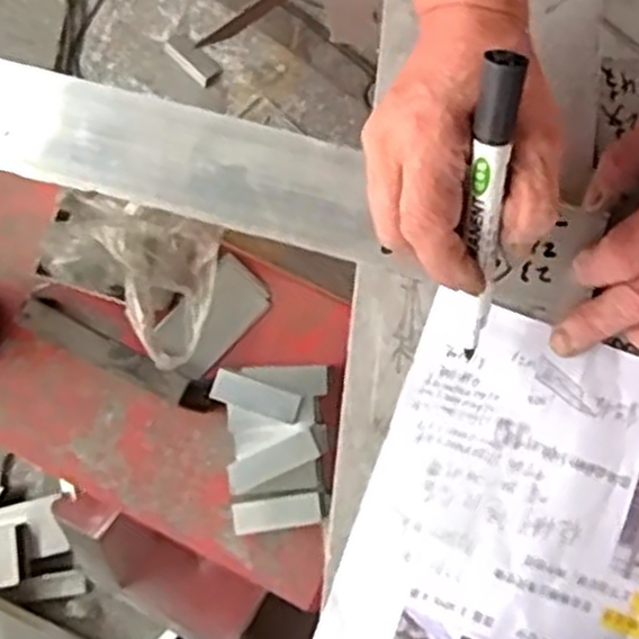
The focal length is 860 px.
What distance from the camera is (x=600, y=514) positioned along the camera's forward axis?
429 millimetres

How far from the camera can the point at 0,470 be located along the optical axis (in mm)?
1185

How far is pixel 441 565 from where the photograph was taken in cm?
43.5

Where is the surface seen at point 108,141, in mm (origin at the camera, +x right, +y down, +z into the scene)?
(-114, -99, 477)

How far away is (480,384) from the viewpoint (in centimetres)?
43.9

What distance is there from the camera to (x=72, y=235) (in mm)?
692

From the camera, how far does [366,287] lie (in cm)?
44.9

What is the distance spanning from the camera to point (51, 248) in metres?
0.712

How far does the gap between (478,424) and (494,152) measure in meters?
0.153

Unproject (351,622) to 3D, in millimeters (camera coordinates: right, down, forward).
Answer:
(18, 143, 438)

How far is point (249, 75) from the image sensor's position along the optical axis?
3.786 ft

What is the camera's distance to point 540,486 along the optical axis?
431mm

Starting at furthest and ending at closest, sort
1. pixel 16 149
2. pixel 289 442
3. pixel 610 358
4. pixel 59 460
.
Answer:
pixel 59 460 > pixel 289 442 > pixel 16 149 > pixel 610 358

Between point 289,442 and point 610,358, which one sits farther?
point 289,442

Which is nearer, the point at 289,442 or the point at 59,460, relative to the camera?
the point at 289,442

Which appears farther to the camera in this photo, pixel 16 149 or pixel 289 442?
pixel 289 442

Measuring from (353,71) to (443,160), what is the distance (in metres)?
0.849

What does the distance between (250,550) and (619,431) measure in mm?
440

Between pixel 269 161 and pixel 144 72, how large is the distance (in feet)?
2.656

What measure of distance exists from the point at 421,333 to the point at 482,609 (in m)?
0.136

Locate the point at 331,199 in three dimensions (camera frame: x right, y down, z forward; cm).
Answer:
(0.7, -6.4, 45.2)

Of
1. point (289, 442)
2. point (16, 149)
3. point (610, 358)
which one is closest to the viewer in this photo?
point (610, 358)

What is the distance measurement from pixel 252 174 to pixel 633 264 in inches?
8.01
